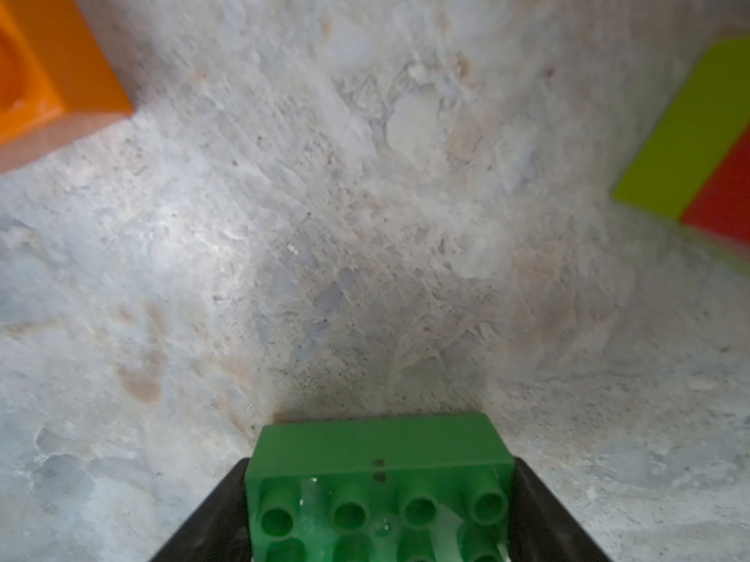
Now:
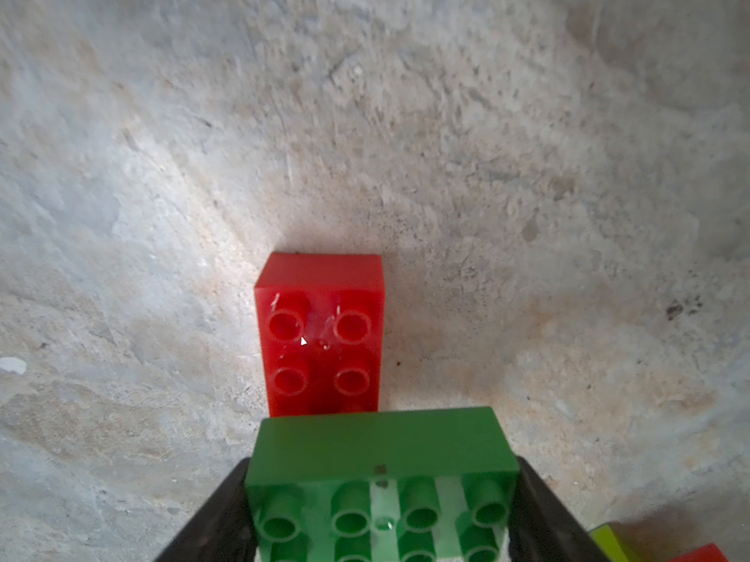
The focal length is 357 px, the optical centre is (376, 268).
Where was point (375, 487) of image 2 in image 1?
moved
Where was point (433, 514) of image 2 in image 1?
moved
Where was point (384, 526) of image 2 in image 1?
moved
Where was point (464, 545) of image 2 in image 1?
moved
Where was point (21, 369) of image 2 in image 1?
out of view
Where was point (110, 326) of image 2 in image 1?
out of view
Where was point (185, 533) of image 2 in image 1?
on the gripper
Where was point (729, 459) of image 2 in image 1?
out of view
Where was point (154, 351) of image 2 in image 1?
out of view
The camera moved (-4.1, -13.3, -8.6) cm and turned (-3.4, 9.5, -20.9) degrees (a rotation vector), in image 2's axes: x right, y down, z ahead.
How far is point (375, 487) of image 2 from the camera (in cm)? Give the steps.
In image 1: it moved, so can't triangulate
Estimated depth ≈ 8.0 cm
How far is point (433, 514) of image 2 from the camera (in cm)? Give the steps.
In image 1: it moved, so can't triangulate
Estimated depth ≈ 8.2 cm
